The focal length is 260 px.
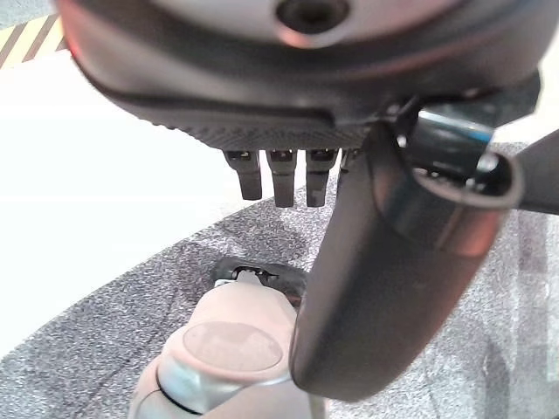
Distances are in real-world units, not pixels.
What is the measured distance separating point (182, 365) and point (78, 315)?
1.344 ft

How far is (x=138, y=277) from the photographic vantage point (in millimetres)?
459

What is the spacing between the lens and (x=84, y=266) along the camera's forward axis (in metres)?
0.450

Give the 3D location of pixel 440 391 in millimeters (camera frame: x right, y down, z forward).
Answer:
(294, 343, 527)

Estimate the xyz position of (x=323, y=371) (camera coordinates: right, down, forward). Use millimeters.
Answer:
(10, 52, 90)

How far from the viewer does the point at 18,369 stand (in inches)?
16.22

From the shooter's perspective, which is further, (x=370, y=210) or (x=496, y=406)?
(x=496, y=406)

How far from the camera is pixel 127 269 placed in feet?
1.507

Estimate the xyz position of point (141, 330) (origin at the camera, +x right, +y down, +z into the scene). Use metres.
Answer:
(-0.257, 0.189, 0.450)

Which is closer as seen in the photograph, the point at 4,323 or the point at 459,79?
the point at 459,79

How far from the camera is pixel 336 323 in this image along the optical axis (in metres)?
0.078

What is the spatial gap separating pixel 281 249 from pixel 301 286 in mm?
81

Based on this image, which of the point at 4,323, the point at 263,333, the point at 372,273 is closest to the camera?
the point at 372,273

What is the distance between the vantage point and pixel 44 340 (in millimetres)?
424

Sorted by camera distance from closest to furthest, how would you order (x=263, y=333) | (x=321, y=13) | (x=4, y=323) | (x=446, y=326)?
(x=321, y=13), (x=263, y=333), (x=4, y=323), (x=446, y=326)

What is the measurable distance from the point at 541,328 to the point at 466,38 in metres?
0.802

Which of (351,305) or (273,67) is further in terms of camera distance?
(351,305)

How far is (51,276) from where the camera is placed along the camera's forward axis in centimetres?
44.2

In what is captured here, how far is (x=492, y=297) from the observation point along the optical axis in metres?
0.569

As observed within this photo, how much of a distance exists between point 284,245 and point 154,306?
0.250m

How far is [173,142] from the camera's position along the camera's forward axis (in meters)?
0.496

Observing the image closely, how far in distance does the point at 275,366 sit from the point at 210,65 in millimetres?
179

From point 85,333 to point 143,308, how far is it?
0.096 m
